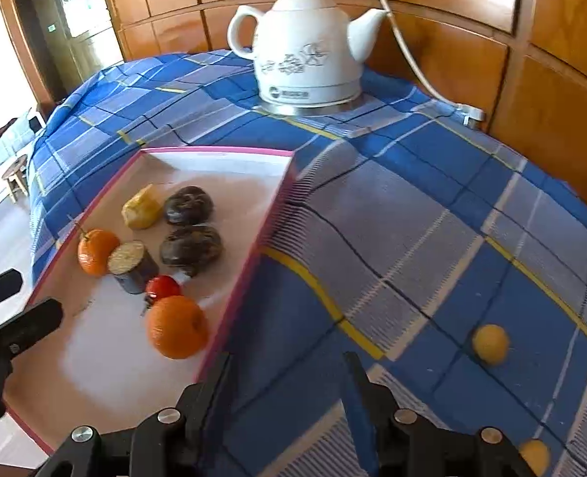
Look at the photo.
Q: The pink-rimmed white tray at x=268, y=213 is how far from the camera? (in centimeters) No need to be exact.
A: It's roughly 22 cm from the lens.
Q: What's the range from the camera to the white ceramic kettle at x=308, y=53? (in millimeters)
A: About 314 mm.
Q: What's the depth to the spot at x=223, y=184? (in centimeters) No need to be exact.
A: It's about 29 cm away.
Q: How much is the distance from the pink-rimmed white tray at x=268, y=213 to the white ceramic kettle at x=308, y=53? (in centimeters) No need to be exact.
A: roughly 23 cm
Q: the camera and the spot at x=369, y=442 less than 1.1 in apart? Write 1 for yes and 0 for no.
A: 0
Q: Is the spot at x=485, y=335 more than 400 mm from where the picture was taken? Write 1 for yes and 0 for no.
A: 0
